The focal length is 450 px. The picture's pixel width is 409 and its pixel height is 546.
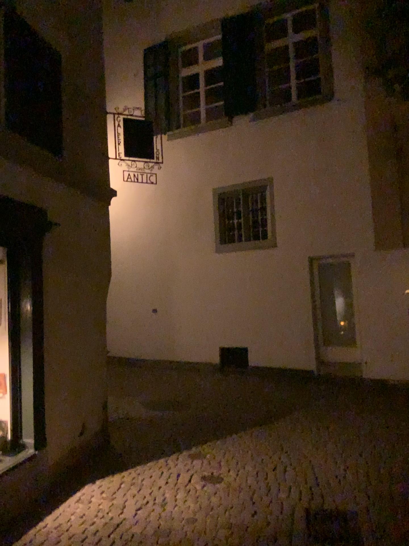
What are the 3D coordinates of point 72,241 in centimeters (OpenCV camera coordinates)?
(-133, -26, 459)

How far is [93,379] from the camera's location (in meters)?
4.92

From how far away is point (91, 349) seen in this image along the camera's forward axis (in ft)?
16.1

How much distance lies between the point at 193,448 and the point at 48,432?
158 centimetres

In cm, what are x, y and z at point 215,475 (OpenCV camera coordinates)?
(11, 190, 412)

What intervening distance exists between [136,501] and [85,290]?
214cm

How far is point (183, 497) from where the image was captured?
3.72 m

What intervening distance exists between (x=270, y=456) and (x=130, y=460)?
1.40 meters

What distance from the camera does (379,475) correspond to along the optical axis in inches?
161

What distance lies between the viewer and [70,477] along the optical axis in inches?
161

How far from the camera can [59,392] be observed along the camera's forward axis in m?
4.19

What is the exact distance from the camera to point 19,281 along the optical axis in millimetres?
3812

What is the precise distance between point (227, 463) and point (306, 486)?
815 millimetres

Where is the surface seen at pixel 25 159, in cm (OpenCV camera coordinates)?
(-151, -91, 383)

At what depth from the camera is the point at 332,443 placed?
480 cm

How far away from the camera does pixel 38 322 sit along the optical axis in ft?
12.8
